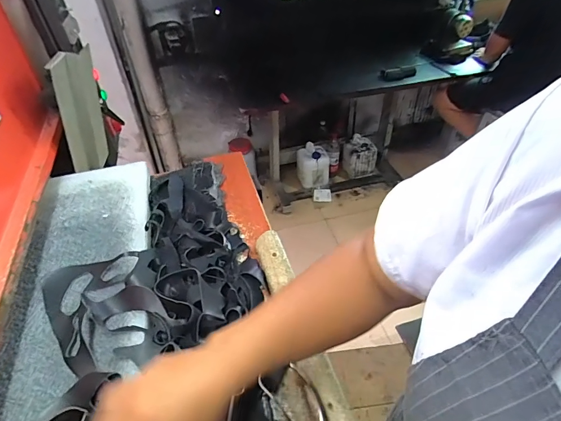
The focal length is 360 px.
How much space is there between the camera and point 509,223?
0.214 m

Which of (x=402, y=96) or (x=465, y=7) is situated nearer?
(x=465, y=7)

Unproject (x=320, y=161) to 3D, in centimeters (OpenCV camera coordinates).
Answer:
(25.5, -31.2, 229.3)

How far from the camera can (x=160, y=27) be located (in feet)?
5.665

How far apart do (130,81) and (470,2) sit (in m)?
1.768

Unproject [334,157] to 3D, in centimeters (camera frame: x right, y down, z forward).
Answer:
(34.6, -33.9, 233.4)

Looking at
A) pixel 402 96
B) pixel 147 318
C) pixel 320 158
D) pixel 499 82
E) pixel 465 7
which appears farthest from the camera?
pixel 402 96

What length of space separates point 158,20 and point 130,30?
0.145 m

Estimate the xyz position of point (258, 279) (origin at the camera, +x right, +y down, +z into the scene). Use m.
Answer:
(-0.034, 0.107, 0.563)

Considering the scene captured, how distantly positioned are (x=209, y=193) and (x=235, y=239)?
0.149m

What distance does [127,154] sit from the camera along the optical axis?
6.516ft

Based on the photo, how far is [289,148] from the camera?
2.465 m

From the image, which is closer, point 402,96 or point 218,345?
point 218,345

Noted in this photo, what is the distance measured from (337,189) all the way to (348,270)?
1.994 m

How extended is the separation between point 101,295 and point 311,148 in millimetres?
1871

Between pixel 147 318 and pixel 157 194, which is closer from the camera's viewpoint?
pixel 147 318

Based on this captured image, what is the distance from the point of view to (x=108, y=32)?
5.217 ft

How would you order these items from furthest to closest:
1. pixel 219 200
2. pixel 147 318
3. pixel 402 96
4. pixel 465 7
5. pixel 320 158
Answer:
1. pixel 402 96
2. pixel 320 158
3. pixel 465 7
4. pixel 219 200
5. pixel 147 318

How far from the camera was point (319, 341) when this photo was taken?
36.0 centimetres

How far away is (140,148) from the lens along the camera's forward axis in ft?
6.582

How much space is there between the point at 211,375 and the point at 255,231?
37.6 centimetres

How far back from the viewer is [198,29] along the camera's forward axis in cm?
181.4

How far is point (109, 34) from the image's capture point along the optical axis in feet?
5.240
